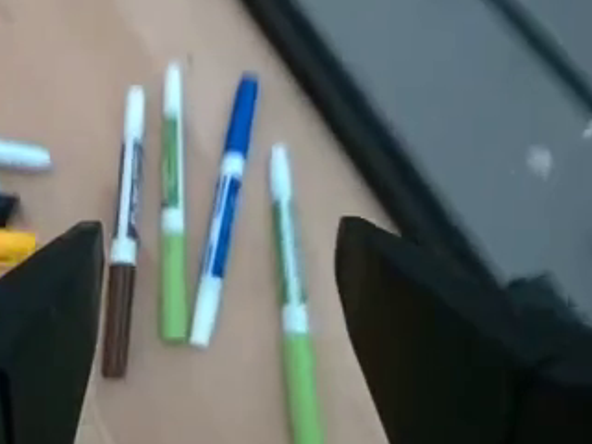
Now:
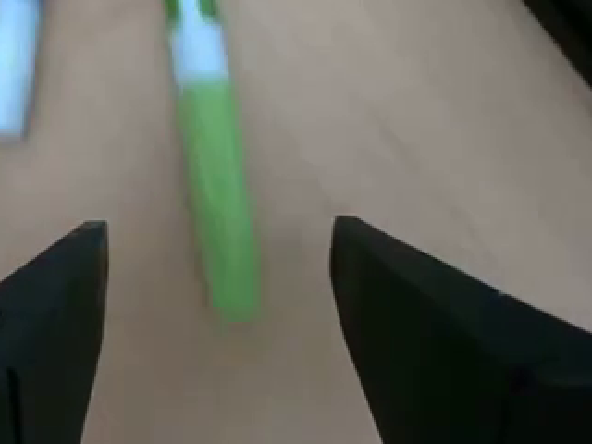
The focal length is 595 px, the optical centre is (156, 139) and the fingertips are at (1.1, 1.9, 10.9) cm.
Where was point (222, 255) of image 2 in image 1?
[304, 428]
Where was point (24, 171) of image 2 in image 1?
[205, 370]
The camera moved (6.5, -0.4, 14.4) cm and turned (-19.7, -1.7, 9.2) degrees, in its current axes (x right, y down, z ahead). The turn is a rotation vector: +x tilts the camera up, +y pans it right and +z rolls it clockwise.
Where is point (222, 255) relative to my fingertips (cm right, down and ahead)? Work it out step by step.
In image 1: (304, 428)
Lens distortion: small
Without the rotation = (304, 428) rotated by (19.7, 1.7, -9.2) degrees = (334, 180)
Shift in x = 334 − 222 = 112 px
Pixels from centre = 334 − 156 = 178 px
Depth = (focal length × move right − pixels from centre × move ahead) ÷ shift = (595 × 6.5 − 178 × 14.4) ÷ 112 = (3867.5 − 2563.2) ÷ 112 = 1304.3 ÷ 112 = 11.6 cm
Right of the camera = (x − centre x) × depth ÷ focal length = (222 − 156) × 11.6 ÷ 595 = 1.3 cm
Down from the camera = (y − centre y) × depth ÷ focal length = (255 − 139) × 11.6 ÷ 595 = 2.3 cm
Offset = (right, down, depth) − fingertips = (1.3, 2.3, 11.6) − (1.1, 1.9, 10.9) = (0.2, 0.4, 0.7) cm
Between the fingers? maybe
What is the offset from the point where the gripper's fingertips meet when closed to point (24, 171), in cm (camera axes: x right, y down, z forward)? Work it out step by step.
In image 1: (205, 370)
Lens distortion: small
Without the rotation = (205, 370) rotated by (19.7, 1.7, -9.2) degrees = (237, 145)
Shift in x = 237 − 24 = 213 px
Pixels from centre = 237 − 156 = 81 px
Depth = (focal length × move right − pixels from centre × move ahead) ÷ shift = (595 × 6.5 − 81 × 14.4) ÷ 213 = (3867.5 − 1166.4) ÷ 213 = 2701.1 ÷ 213 = 12.7 cm
Right of the camera = (x − centre x) × depth ÷ focal length = (24 − 156) × 12.7 ÷ 595 = -2.8 cm
Down from the camera = (y − centre y) × depth ÷ focal length = (171 − 139) × 12.7 ÷ 595 = 0.7 cm
Offset = (right, down, depth) − fingertips = (-2.8, 0.7, 12.7) − (1.1, 1.9, 10.9) = (-3.9, -1.2, 1.8) cm
Between the fingers? no
